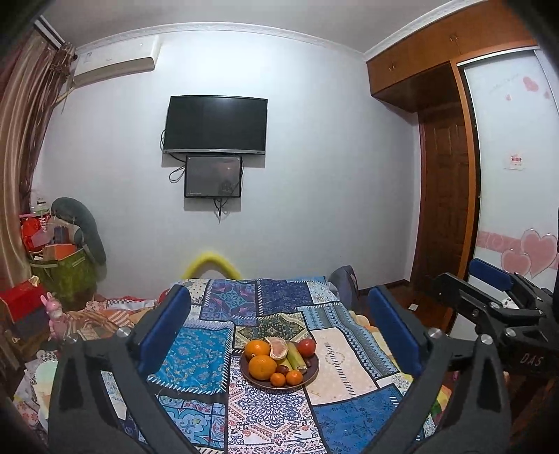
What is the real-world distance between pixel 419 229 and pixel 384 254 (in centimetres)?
51.8

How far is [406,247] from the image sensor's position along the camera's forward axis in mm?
2120

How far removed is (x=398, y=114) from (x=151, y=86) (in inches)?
93.76

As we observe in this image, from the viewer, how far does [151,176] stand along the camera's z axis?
4.303 ft

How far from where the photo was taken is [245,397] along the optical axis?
347 millimetres

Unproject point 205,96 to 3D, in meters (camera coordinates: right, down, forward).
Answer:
(-0.537, -0.916, 1.270)

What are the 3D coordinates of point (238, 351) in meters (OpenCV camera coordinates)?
(-0.116, 0.345, 0.508)

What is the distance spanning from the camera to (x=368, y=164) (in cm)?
180.9

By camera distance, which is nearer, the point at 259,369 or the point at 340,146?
the point at 259,369

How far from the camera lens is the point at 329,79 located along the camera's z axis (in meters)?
1.585

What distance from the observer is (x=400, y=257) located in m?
2.110

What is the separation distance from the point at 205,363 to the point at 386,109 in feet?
8.028

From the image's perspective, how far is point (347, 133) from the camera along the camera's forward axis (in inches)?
67.15

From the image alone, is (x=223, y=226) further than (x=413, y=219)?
No

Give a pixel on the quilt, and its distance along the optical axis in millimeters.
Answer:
[269,409], 315 millimeters

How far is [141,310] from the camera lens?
748mm

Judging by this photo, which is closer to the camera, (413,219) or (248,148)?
(248,148)

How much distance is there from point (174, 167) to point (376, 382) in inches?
62.85
